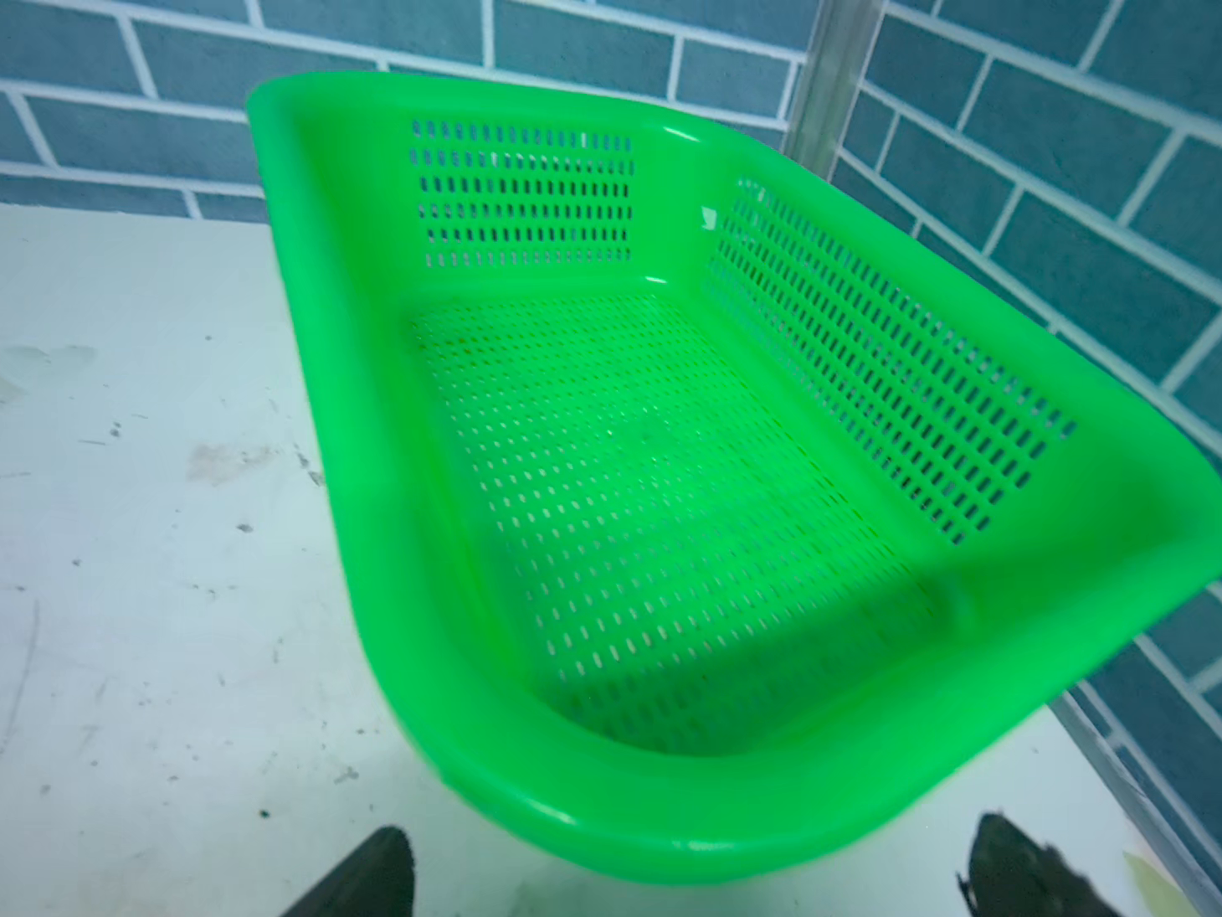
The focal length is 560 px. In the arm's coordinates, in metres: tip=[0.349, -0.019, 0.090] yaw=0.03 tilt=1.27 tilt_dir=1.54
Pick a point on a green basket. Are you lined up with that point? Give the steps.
Green basket: at (645, 835)
Spot straight below the gripper: (674, 845)
Gap right in the image: about -0.007 m
Gap up in the image: about -0.004 m
Image right, in the arm's axes = (cos(yaw), sin(yaw)) = (cos(0.03), sin(0.03)) = (1.000, 0.030)
Image up, in the arm's axes = (-sin(yaw), cos(yaw)) = (-0.030, 1.000)
Move = gap right * image right + gap up * image up = -0.007 * (1.000, 0.030) + (-0.004) * (-0.030, 1.000) = (-0.007, -0.004) m
Target = tip + move = (0.349, -0.019) + (-0.007, -0.004) = (0.342, -0.023) m
Distance to move = sqrt((-0.007)^2 + (-0.004)^2) = 0.008 m
Lined up (within 0.02 m)? 0.008 < 0.02, so yes
